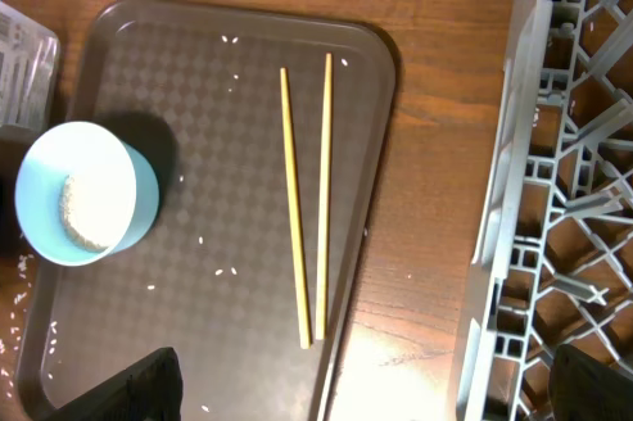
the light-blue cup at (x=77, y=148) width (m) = 0.126
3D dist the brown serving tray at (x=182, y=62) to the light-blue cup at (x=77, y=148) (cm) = 12.1
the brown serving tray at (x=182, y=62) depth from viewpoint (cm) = 38.0
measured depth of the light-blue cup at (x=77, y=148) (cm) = 36.9
